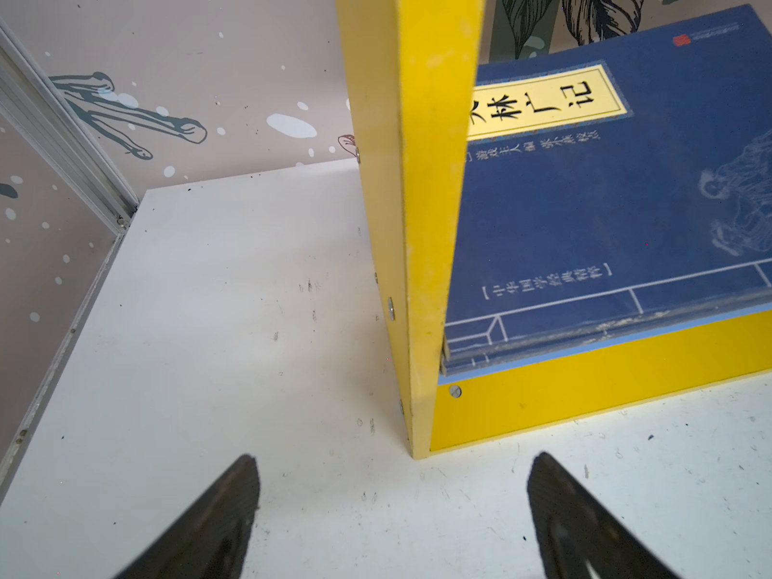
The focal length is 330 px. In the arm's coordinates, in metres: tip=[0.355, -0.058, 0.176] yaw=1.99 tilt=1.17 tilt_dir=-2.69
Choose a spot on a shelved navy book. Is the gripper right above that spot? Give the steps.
Shelved navy book: pixel (658, 201)
Spot straight below the gripper: (404, 531)
Offset right in the picture ≈ 0.110 m
Offset up in the picture ≈ 0.085 m
Picture right, in the arm's axes = (cos(yaw), sin(yaw)) = (cos(1.99), sin(1.99)) = (-0.407, 0.913)
Picture up, in the arm's axes = (-sin(yaw), cos(yaw)) = (-0.913, -0.407)
Move = offset right * picture right + offset up * picture up = 0.110 * (-0.407, 0.913) + 0.085 * (-0.913, -0.407) = (-0.122, 0.066) m
Goal = tip + move = (0.355, -0.058) + (-0.122, 0.066) = (0.233, 0.008) m
Distance to move = sqrt((-0.122)^2 + 0.066^2) = 0.139 m
Lined up (within 0.02 m)? 0.139 >= 0.02, so no
